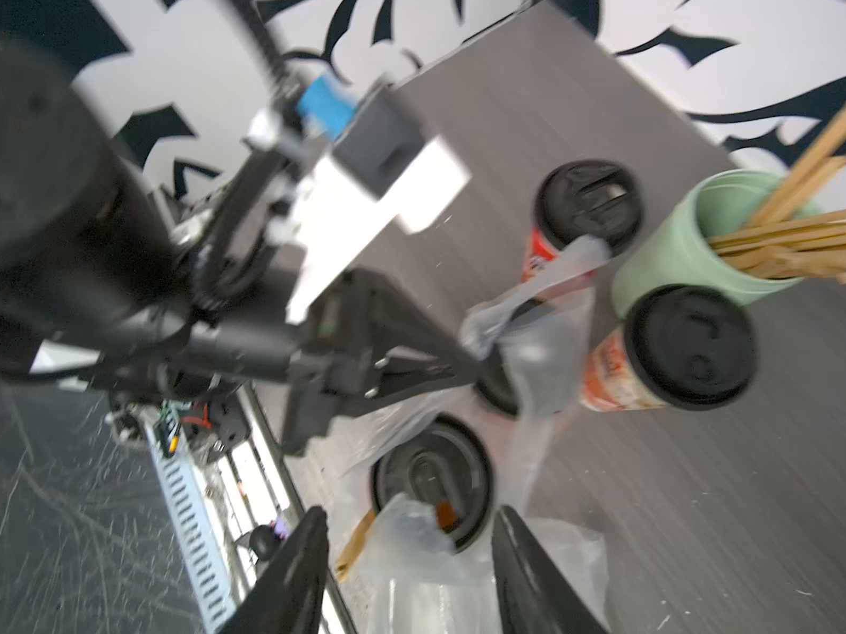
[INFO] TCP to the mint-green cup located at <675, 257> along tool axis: 25.6 centimeters
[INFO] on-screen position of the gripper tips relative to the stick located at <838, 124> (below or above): Below
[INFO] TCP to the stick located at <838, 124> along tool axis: 24.1 centimeters
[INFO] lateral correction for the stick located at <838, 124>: Right
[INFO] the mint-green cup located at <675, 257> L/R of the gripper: Right
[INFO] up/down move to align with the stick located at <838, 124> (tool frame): 9.0 centimeters up
